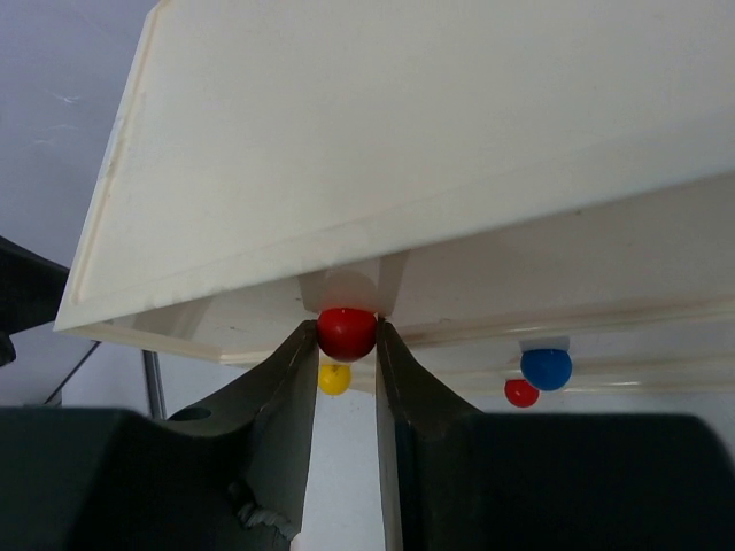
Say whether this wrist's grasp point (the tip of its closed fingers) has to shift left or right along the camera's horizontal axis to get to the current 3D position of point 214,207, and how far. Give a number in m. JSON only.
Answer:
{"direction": "left", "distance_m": 0.040}

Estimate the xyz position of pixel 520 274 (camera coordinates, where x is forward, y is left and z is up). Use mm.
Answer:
(103, -35, 2)

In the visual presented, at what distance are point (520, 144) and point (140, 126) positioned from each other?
0.174 m

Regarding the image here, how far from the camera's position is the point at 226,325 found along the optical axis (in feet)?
0.547

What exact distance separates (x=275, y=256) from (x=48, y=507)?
0.271ft

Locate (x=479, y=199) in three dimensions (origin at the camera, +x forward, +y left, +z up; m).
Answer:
(0.080, -0.020, 0.015)

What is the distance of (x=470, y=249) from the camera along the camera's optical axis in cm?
9.2

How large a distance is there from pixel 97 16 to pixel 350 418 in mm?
439

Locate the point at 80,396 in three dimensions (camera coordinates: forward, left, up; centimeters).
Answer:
(68.6, 44.2, -17.6)

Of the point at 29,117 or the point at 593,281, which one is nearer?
the point at 593,281

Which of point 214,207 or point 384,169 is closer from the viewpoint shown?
point 384,169

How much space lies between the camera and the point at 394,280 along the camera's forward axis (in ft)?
0.368

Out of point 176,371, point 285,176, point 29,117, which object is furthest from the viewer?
point 176,371

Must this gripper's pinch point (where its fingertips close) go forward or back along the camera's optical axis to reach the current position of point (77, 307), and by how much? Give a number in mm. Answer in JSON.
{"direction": "forward", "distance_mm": 20}

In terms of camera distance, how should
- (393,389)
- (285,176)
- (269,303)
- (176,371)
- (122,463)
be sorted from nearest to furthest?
(122,463)
(393,389)
(285,176)
(269,303)
(176,371)

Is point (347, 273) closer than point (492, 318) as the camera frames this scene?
Yes

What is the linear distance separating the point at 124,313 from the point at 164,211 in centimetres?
3.7

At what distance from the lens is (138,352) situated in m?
0.615

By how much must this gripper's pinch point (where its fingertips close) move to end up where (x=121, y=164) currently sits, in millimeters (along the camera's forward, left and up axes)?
(43, 100, 67)

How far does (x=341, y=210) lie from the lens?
0.330 feet

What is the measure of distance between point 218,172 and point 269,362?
0.218 feet

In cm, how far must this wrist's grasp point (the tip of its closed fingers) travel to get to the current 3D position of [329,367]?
8.9

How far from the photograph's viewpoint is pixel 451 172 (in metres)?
0.087

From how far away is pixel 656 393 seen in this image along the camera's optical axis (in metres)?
0.249

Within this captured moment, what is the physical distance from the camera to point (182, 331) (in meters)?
0.177

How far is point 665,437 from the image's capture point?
3.2 cm

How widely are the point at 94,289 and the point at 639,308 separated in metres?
0.184
